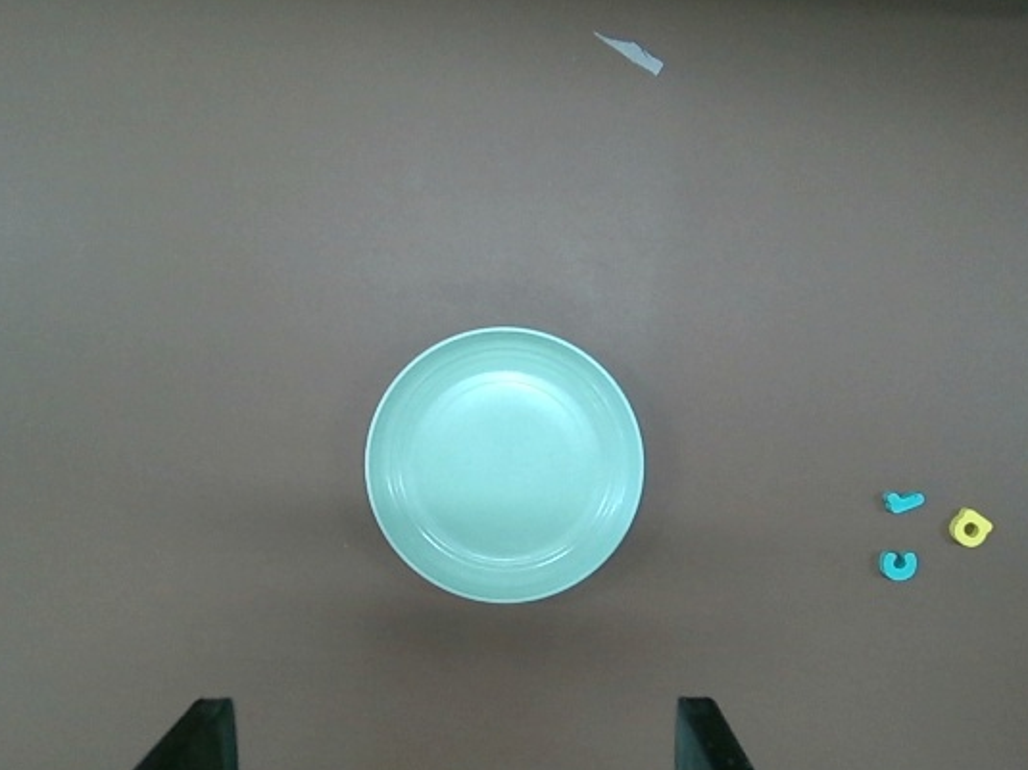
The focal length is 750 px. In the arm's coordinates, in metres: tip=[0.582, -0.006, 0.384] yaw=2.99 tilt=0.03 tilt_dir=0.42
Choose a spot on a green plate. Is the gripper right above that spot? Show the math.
Green plate: pixel (506, 454)
Spot straight below the gripper: (506, 461)
Gap right in the image ~ 0.000 m
Gap up in the image ~ 0.006 m
Image right, in the arm's axes = (cos(yaw), sin(yaw)) = (cos(2.99), sin(2.99)) = (-0.989, 0.151)
Image up, in the arm's axes = (-sin(yaw), cos(yaw)) = (-0.151, -0.989)
Move = gap right * image right + gap up * image up = 0.000 * (-0.989, 0.151) + 0.006 * (-0.151, -0.989) = (-0.001, -0.006) m
New position = tip + move = (0.582, -0.006) + (-0.001, -0.006) = (0.581, -0.012) m
Length of the move = sqrt((-0.001)**2 + (-0.006)**2) = 0.006 m
Lined up (within 0.02 m)? 0.006 < 0.02, so yes
